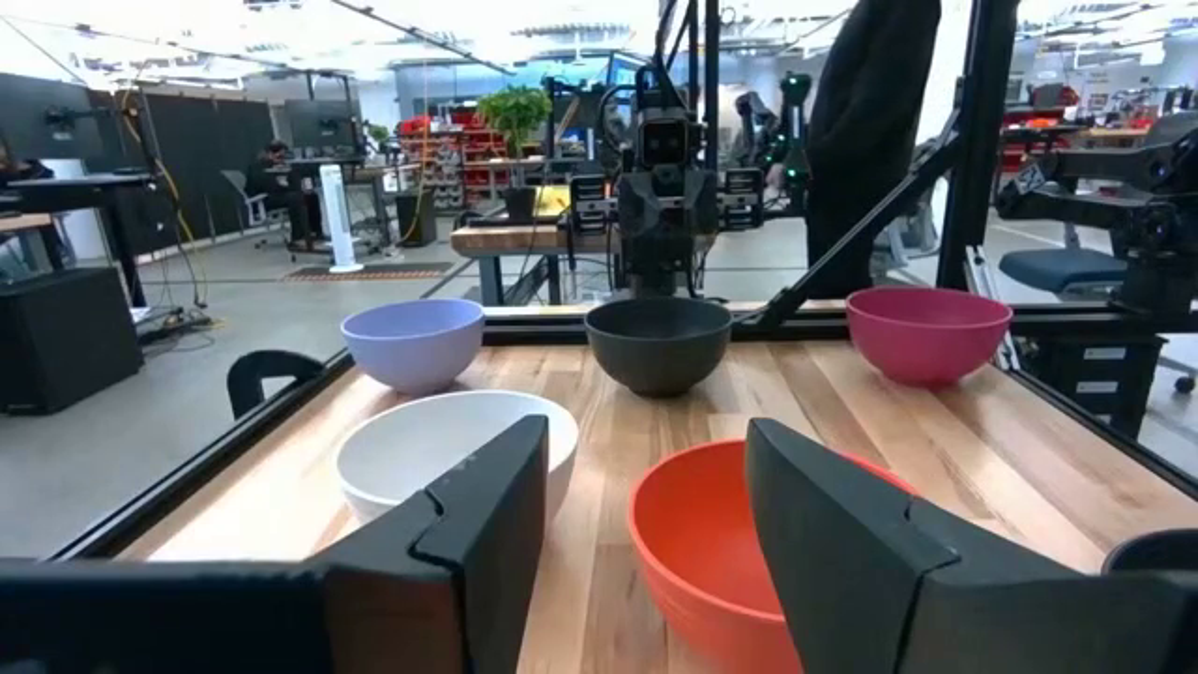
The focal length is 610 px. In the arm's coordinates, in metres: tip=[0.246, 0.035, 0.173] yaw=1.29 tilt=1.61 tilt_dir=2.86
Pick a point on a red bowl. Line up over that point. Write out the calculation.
Red bowl: at (704, 571)
Where the gripper would land: below the image
Offset right in the image ≈ 0.038 m
Offset up in the image ≈ 0.195 m
Image right, in the arm's axes = (cos(yaw), sin(yaw)) = (cos(1.29), sin(1.29)) = (0.277, 0.961)
Image up, in the arm's axes = (-sin(yaw), cos(yaw)) = (-0.961, 0.277)
Move = offset right · image right + offset up · image up = 0.038 · (0.277, 0.961) + 0.195 · (-0.961, 0.277) = (-0.177, 0.091) m
Goal = tip + move = (0.246, 0.035) + (-0.177, 0.091) = (0.069, 0.126) m
Length of the move = √((-0.177)² + 0.091²) = 0.199 m
Already lined up (within 0.02 m)? 0.199 ≥ 0.02, so no
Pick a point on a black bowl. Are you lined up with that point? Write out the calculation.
Black bowl: at (633, 343)
Where the gripper would land: below the image
Offset right in the image ≈ 0.010 m
Offset up in the image ≈ 0.432 m
Image right, in the arm's axes = (cos(yaw), sin(yaw)) = (cos(1.29), sin(1.29)) = (0.277, 0.961)
Image up, in the arm's axes = (-sin(yaw), cos(yaw)) = (-0.961, 0.277)
Move = offset right · image right + offset up · image up = 0.010 · (0.277, 0.961) + 0.432 · (-0.961, 0.277) = (-0.412, 0.129) m
Goal = tip + move = (0.246, 0.035) + (-0.412, 0.129) = (-0.166, 0.164) m
Length of the move = √((-0.412)² + 0.129²) = 0.432 m
Lined up (within 0.02 m)? 0.432 ≥ 0.02, so no
